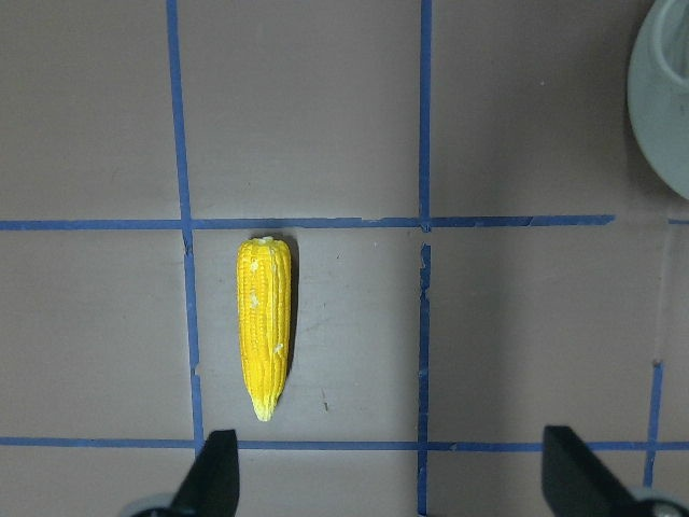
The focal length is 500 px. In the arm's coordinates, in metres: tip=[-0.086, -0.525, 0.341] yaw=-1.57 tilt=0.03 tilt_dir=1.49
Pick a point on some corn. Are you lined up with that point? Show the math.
Corn: at (264, 266)
Going straight down, the gripper lands at: (371, 278)
Offset right in the picture ≈ -0.101 m
Offset up in the picture ≈ 0.019 m
Picture right, in the arm's axes = (cos(yaw), sin(yaw)) = (cos(-1.57), sin(-1.57)) = (0.001, -1.000)
Picture up, in the arm's axes = (-sin(yaw), cos(yaw)) = (1.000, 0.001)
Move = offset right × picture right + offset up × picture up = -0.101 × (0.001, -1.000) + 0.019 × (1.000, 0.001) = (0.019, 0.101) m
New position = tip + move = (-0.086, -0.525) + (0.019, 0.101) = (-0.067, -0.424) m
Distance to move = √(0.019² + 0.101²) = 0.103 m
Lined up (within 0.02 m)? 0.103 ≥ 0.02, so no
